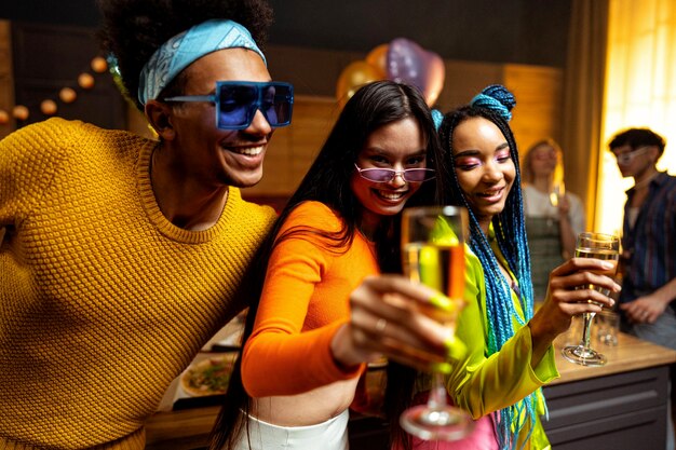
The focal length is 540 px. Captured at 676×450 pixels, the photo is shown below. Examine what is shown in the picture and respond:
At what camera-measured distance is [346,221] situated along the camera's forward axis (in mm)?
1162

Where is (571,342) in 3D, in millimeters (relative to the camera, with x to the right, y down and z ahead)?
(853, 429, 1969)

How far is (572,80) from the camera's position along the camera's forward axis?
5.41 m

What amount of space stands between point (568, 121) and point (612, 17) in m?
1.00

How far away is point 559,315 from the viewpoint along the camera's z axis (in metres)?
1.02

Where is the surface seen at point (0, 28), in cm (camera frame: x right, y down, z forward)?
(-240, -140, 383)

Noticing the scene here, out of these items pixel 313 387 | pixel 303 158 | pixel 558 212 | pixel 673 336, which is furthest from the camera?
pixel 303 158

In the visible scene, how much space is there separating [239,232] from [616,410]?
1.61 metres

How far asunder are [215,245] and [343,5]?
4780 millimetres

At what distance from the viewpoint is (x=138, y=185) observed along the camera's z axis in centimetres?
111

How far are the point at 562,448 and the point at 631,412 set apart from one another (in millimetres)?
337

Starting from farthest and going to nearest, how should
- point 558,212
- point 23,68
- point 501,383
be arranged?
1. point 23,68
2. point 558,212
3. point 501,383

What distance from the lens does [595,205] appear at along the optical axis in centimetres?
516

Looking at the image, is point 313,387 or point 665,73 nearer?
point 313,387

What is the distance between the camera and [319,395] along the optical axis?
3.69 feet

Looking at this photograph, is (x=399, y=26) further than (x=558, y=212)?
Yes

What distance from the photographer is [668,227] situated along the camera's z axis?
277cm

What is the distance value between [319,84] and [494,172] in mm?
3659

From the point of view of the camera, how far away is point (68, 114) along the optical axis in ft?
13.6

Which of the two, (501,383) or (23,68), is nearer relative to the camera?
(501,383)

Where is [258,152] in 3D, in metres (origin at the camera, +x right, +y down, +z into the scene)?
(-0.15, -0.13, 0.99)

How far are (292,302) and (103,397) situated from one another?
554 mm

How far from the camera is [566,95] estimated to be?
5461 mm
